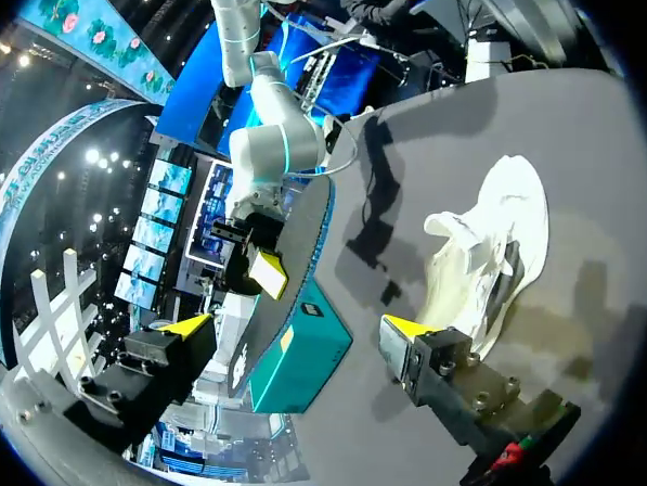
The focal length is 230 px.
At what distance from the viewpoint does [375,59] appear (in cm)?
200.8

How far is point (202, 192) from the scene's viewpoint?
549.3cm

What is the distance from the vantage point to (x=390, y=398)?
0.32 meters

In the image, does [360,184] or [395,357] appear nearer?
[395,357]

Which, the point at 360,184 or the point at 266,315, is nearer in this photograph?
the point at 266,315

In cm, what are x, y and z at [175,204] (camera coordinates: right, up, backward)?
(-404.7, 104.1, -527.8)

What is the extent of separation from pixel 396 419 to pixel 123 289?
26.004 feet

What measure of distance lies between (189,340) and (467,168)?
421mm

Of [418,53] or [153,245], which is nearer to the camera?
[418,53]

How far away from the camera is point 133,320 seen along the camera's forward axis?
17.160ft

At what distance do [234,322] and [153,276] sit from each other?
324.7 centimetres

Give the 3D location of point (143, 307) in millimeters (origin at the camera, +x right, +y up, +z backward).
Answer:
(-5568, -2086, -5343)

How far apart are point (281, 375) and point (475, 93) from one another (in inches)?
27.98

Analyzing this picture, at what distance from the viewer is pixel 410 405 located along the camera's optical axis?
278 millimetres

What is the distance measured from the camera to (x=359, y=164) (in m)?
0.69

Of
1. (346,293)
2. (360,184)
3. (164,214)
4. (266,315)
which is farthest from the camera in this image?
(164,214)

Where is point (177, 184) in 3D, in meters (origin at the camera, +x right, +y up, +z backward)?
(-3.948, 1.566, -5.174)

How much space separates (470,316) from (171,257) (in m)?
6.98

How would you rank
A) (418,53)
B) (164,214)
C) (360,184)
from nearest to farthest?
1. (360,184)
2. (418,53)
3. (164,214)

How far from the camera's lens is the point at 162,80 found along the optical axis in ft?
10.27

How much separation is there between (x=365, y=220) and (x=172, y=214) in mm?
6401

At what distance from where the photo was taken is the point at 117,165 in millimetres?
3665

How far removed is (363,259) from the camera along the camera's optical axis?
20.91 inches
